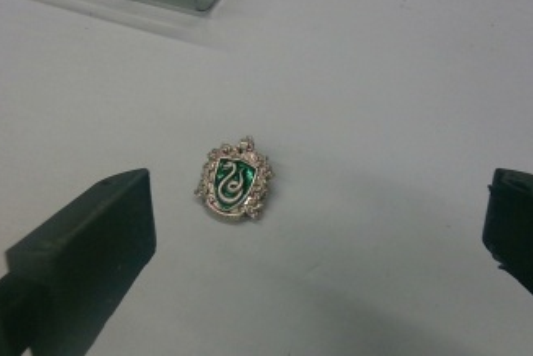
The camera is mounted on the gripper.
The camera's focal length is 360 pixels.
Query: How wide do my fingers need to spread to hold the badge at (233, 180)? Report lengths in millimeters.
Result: 33mm
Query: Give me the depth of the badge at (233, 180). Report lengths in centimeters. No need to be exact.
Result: 16cm
